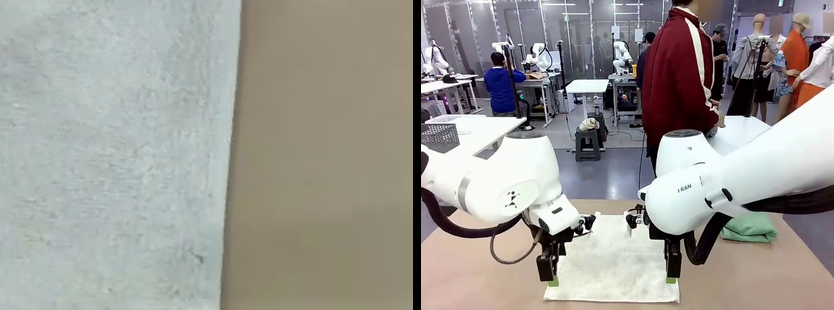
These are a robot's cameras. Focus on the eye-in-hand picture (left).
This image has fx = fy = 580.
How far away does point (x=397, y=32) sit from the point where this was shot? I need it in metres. 0.198 metres
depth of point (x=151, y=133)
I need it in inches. 7.8 inches
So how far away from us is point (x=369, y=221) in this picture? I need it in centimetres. 21.1 centimetres
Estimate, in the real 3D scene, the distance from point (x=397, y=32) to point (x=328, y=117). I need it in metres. 0.040 metres
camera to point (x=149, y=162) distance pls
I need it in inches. 7.9 inches
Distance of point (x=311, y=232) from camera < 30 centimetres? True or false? True
